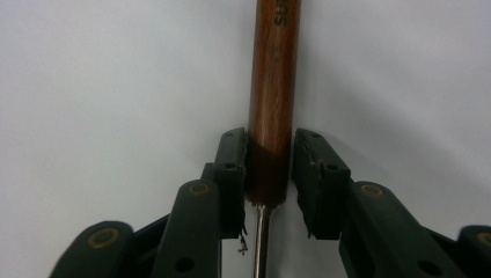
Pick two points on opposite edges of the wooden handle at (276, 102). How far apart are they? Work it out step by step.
Physical span ≈ 1.5 cm
Opposite edges: (251, 101), (292, 104)
Apparent span = √((292 - 251)² + (104 - 101)²) = 41 px
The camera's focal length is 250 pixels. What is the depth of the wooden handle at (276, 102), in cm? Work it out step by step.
Depth = focal length × physical span / apparent span = 250 × 1.5 / 41 = 9.1 cm
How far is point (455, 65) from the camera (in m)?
0.111
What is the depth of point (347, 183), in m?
0.072
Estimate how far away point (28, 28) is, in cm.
11.3
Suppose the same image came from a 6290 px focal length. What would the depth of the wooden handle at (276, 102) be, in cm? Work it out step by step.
Depth = focal length × physical span / apparent span = 6290 × 1.5 / 41 = 230.1 cm
